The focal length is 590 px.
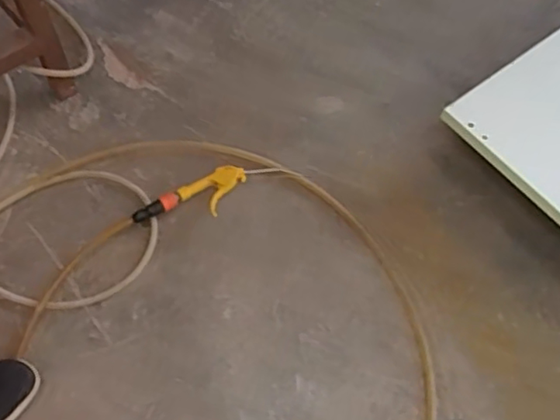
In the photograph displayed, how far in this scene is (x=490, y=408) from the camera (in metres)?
0.90

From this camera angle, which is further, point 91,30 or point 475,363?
point 91,30

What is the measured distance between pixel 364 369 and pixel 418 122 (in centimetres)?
51.2

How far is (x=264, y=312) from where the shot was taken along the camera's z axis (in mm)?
957

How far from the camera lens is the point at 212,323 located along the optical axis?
949 millimetres

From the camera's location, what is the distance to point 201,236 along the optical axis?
1.02m

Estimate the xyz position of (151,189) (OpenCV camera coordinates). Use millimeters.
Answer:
(-231, -37, 1058)

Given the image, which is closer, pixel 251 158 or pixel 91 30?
pixel 251 158

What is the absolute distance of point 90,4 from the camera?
50.62 inches

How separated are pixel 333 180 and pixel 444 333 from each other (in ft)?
1.12

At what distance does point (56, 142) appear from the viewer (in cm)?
109.1

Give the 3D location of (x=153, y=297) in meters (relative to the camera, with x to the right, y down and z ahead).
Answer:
(-0.208, 0.143, 0.968)

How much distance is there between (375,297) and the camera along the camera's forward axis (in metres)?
0.98

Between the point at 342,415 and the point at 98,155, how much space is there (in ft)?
2.04

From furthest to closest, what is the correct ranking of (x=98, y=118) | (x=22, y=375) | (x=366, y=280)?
(x=98, y=118) → (x=366, y=280) → (x=22, y=375)

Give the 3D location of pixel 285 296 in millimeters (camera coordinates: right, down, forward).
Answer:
(10, 143, 975)

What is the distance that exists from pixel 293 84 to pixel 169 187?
0.34m

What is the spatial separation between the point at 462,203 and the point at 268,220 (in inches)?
13.73

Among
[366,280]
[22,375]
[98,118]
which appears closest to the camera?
[22,375]

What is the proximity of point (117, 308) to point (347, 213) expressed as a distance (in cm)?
42.4

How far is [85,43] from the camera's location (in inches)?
47.23

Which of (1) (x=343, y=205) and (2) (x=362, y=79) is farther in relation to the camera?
(2) (x=362, y=79)

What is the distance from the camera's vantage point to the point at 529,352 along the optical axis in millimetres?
936
